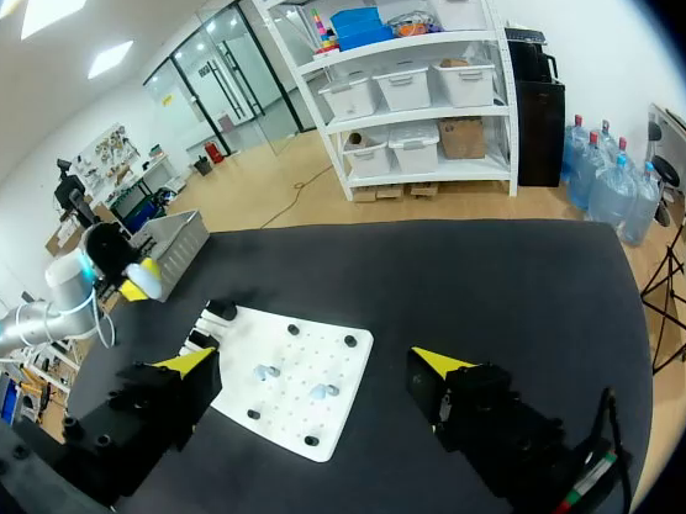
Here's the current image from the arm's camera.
Depth of pixel (352, 210) from the viewer? I need it in m. Roughly is fine. Use a full sentence. The camera is separated from pixel (352, 210) by 1.8 metres.
dist the board at pixel (284, 382) to pixel (123, 125)? I need it in m. Roughly is fine. Use a full sentence. Measured point to point, the board at pixel (284, 382) and pixel (123, 125) are 4.9 metres apart.
State how much farther from the camera pixel (284, 110) is than the board at pixel (284, 382). I need it in m. Roughly is fine. Use a full sentence. Along the optical axis, pixel (284, 110) lies beyond the board at pixel (284, 382) by 3.0 metres.
At what distance from the camera does pixel (222, 97) appear? I need it in m. Roughly is fine. Use a full sentence. The camera's distance to pixel (222, 97) comes out to 3.2 metres.
Say how much deeper pixel (311, 189) sits than pixel (367, 254). I need it in m. Roughly is fine. Use a full sentence. The depth of pixel (311, 189) exceeds that of pixel (367, 254) by 1.8 metres.
Camera-to-pixel (123, 125) range? I need it in m. Roughly is fine. Use a full sentence. The estimated depth of pixel (123, 125) from the camera is 2.8 metres.
